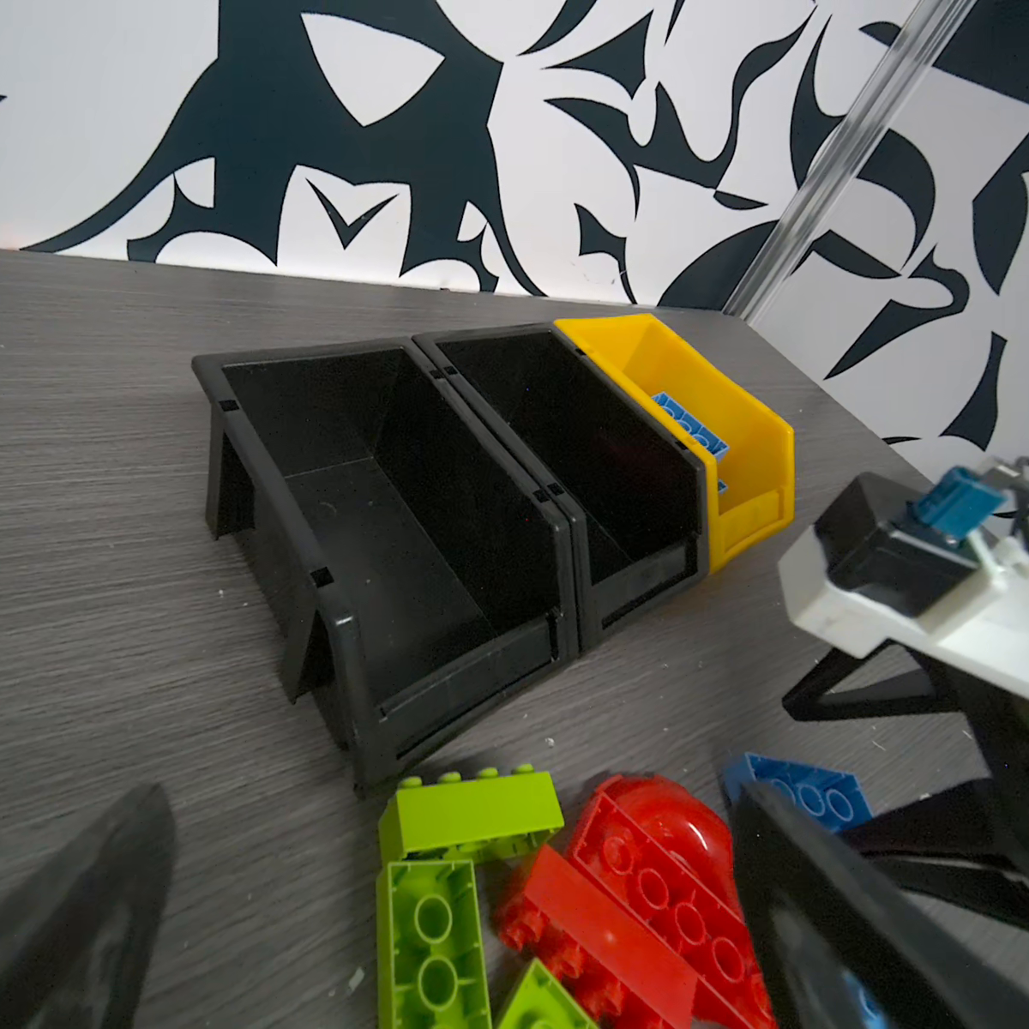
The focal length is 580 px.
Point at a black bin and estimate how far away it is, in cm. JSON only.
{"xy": [399, 530], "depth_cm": 33.2}
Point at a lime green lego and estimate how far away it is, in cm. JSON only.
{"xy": [433, 973], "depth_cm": 18.5}
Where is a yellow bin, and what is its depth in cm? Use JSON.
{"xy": [633, 348], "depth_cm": 47.1}
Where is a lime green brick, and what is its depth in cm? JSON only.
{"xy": [541, 995], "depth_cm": 19.0}
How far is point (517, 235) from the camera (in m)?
0.619
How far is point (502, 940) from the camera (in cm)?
21.3
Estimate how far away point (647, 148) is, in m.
0.618
